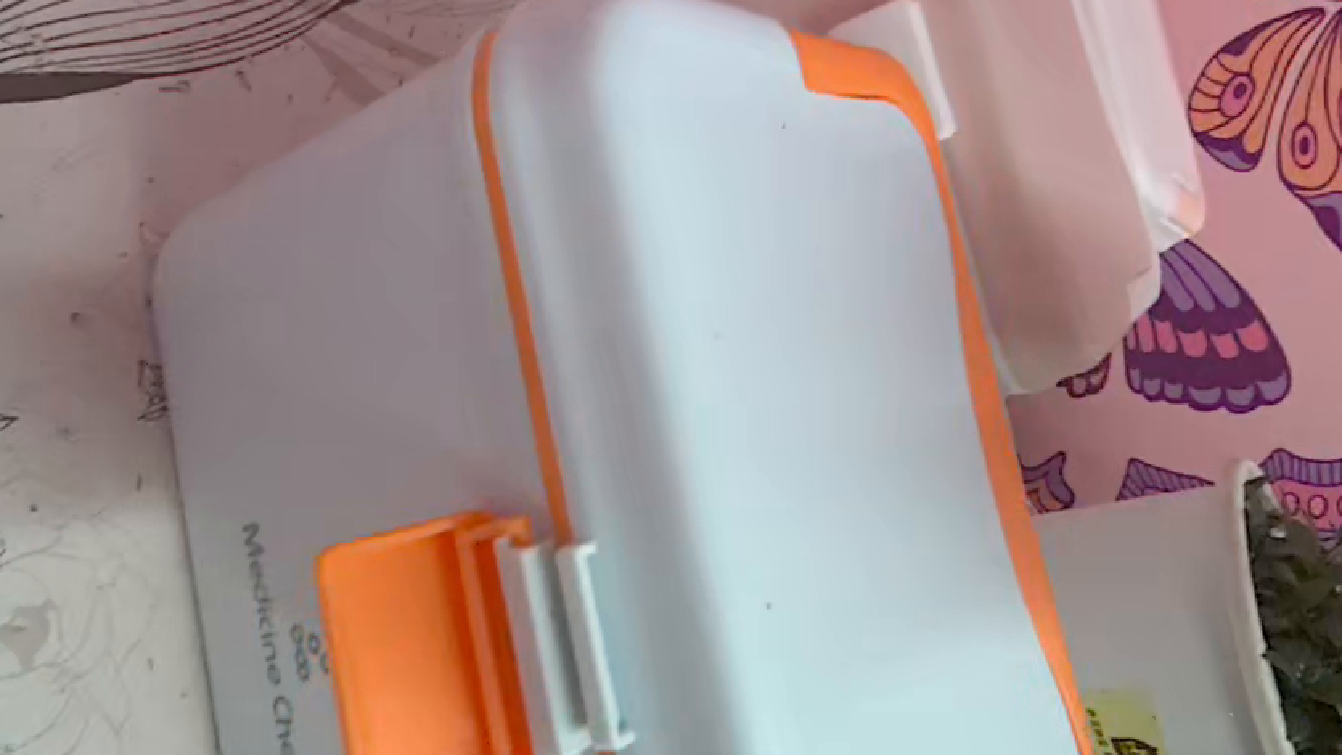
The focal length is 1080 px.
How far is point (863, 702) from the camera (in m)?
0.19
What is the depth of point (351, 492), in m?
0.22
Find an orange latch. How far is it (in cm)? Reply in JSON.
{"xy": [405, 587], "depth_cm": 17.3}
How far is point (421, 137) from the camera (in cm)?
19.9
